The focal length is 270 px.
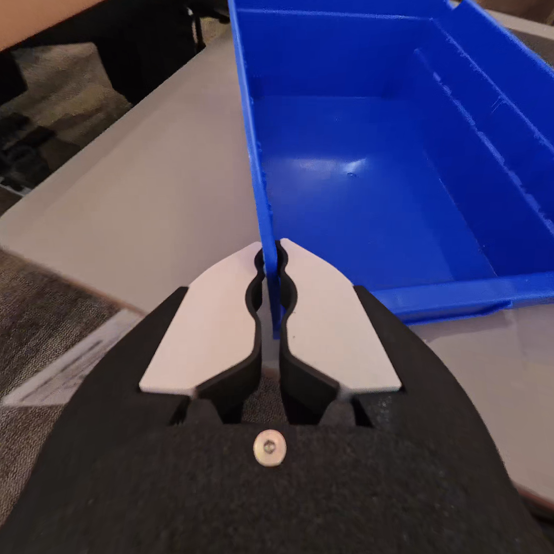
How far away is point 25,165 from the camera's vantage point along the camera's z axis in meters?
1.111

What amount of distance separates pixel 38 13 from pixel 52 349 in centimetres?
93.6

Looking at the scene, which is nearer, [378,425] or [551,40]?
[378,425]

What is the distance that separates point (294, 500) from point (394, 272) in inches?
7.81

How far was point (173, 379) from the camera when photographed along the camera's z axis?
66mm

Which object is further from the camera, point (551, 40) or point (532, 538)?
point (551, 40)

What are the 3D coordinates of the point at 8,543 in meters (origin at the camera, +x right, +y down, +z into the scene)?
(-0.042, 0.041, 0.043)

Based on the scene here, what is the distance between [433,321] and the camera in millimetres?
177

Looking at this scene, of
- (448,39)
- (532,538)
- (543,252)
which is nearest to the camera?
(532,538)

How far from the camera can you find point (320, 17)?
0.240 m

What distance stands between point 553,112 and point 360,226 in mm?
141

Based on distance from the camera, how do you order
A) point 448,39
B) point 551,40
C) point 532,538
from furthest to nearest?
point 551,40 > point 448,39 > point 532,538

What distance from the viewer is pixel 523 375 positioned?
0.188 m

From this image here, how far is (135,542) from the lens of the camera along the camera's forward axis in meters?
0.041

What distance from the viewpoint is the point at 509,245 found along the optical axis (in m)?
0.207

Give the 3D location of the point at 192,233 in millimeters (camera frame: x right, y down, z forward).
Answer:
(-69, -36, 214)

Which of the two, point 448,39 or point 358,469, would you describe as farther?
point 448,39

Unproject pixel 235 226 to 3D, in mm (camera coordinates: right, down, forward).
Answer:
(-35, -43, 221)

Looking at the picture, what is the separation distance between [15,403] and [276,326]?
44.5 centimetres

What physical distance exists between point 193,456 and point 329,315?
0.051m

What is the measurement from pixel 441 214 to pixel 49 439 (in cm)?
28.9

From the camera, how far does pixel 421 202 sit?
24.9 cm

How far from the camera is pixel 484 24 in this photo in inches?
8.24
